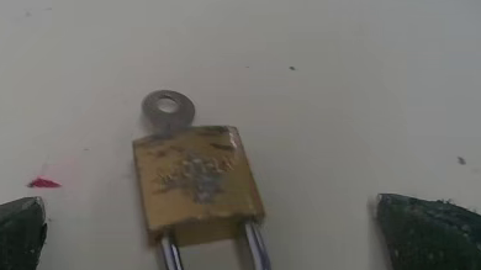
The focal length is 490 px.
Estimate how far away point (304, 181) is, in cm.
11.2
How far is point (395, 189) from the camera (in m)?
0.111
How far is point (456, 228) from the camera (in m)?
0.076
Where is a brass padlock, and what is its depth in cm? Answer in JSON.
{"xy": [201, 199], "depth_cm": 9.6}
